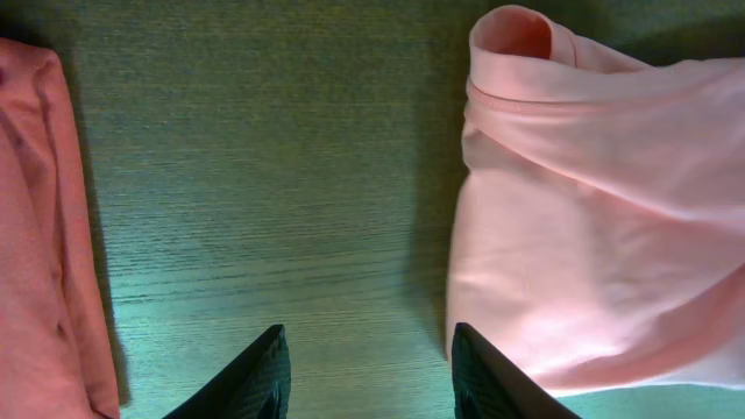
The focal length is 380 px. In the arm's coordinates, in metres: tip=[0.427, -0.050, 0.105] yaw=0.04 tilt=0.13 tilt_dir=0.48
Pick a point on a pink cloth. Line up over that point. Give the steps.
Pink cloth: pixel (596, 284)
Spot straight below the gripper: (348, 190)
Error right in the picture: about 0.139 m
Error up in the picture: about -0.054 m
Picture right, in the arm's axes = (cos(yaw), sin(yaw)) = (cos(0.04), sin(0.04)) = (0.999, 0.040)
Picture up, in the arm's axes = (-sin(yaw), cos(yaw)) = (-0.040, 0.999)
Move = error right * picture right + error up * picture up = 0.139 * (0.999, 0.040) + (-0.054) * (-0.040, 0.999) = (0.141, -0.048) m
Target = tip + move = (0.427, -0.050) + (0.141, -0.048) = (0.568, -0.098) m
Length of the move = sqrt(0.141^2 + (-0.048)^2) = 0.149 m
Lined up before moving (within 0.02 m)? 0.149 >= 0.02, so no
